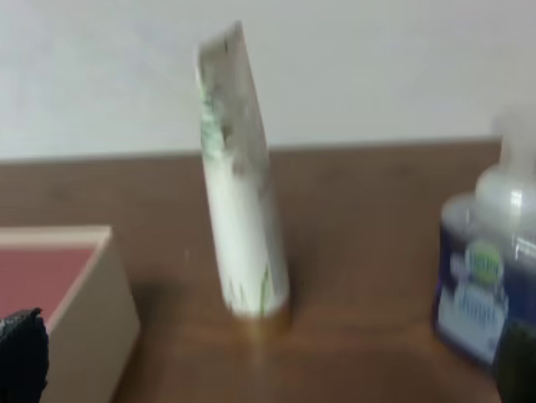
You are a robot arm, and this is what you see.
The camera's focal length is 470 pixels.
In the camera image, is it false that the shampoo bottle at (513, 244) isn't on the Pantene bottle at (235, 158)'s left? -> No
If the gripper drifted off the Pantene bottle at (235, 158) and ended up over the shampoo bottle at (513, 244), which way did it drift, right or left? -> Right
